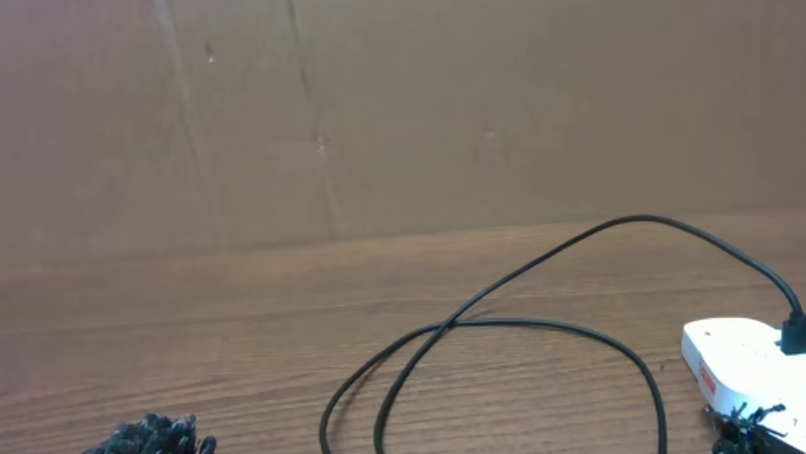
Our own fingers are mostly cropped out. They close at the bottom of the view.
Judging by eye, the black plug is 0.292m from the camera.
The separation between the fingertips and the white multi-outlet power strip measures 0.255m.
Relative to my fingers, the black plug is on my right.
